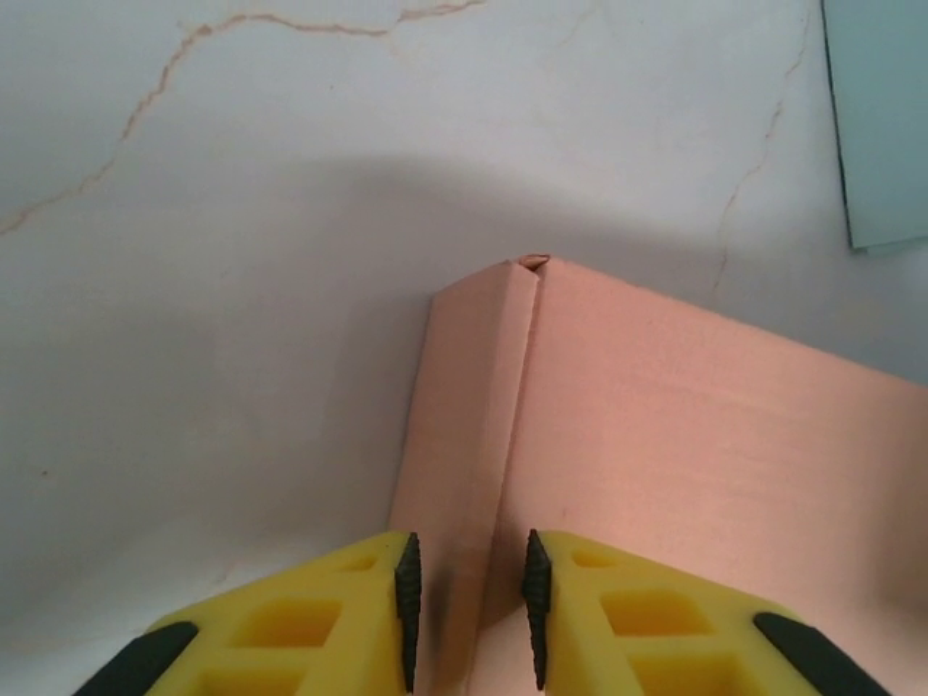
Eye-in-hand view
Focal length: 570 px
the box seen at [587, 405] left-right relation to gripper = right
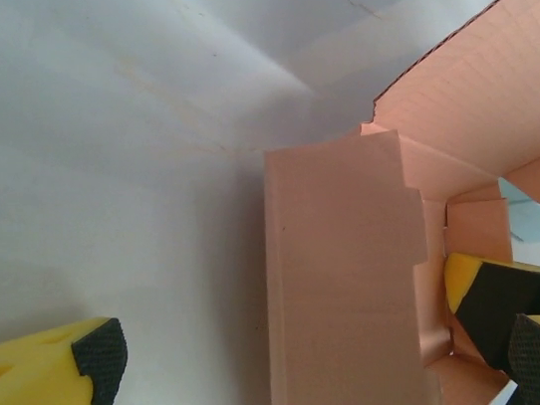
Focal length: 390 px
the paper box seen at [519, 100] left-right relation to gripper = right
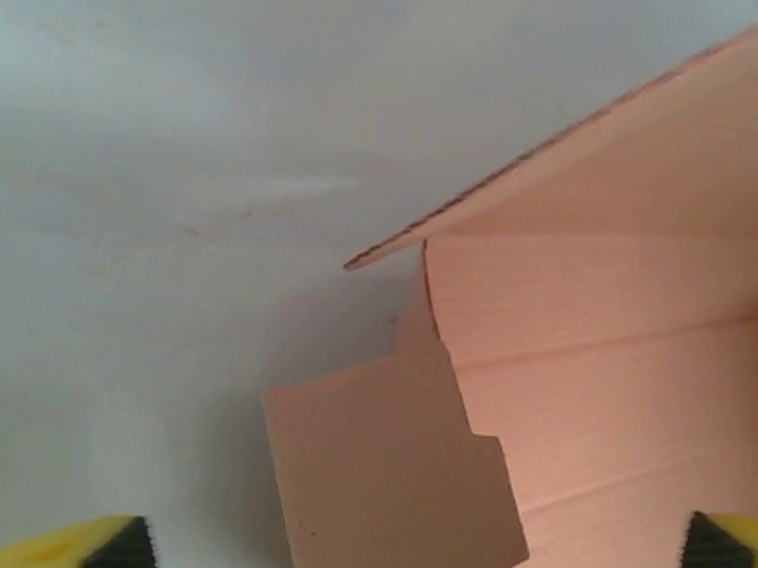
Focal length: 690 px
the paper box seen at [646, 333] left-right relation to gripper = right
